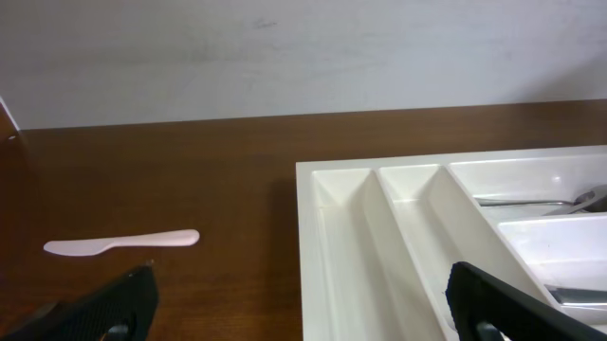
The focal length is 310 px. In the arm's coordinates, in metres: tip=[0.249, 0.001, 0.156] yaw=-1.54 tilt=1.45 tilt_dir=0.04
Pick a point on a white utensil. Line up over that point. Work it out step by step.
White utensil: pixel (184, 237)
Spot straight below the gripper: below the picture
Error right in the picture ≈ -0.140 m
Error up in the picture ≈ 0.183 m
Picture right, in the arm's axes = (cos(yaw), sin(yaw)) = (cos(-1.54), sin(-1.54)) = (0.031, -1.000)
Picture up, in the arm's axes = (-sin(yaw), cos(yaw)) = (1.000, 0.031)
Move = error right · picture right + error up · picture up = -0.140 · (0.031, -1.000) + 0.183 · (1.000, 0.031) = (0.179, 0.146) m
Target = tip + move = (0.249, 0.001) + (0.179, 0.146) = (0.428, 0.147) m
Length of the move = √(0.179² + 0.146²) = 0.231 m
Lined up to begin with (within 0.02 m)? 0.231 ≥ 0.02, so no
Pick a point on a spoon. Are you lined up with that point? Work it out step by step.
Spoon: pixel (591, 202)
Spot straight below the gripper: below the picture
Error right in the picture ≈ 0.328 m
Error up in the picture ≈ 0.220 m
Picture right, in the arm's axes = (cos(yaw), sin(yaw)) = (cos(-1.54), sin(-1.54)) = (0.031, -1.000)
Picture up, in the arm's axes = (-sin(yaw), cos(yaw)) = (1.000, 0.031)
Move = error right · picture right + error up · picture up = 0.328 · (0.031, -1.000) + 0.220 · (1.000, 0.031) = (0.230, -0.321) m
Target = tip + move = (0.249, 0.001) + (0.230, -0.321) = (0.479, -0.320) m
Length of the move = √(0.230² + (-0.321)²) = 0.395 m
Lined up (within 0.02 m)? 0.395 ≥ 0.02, so no
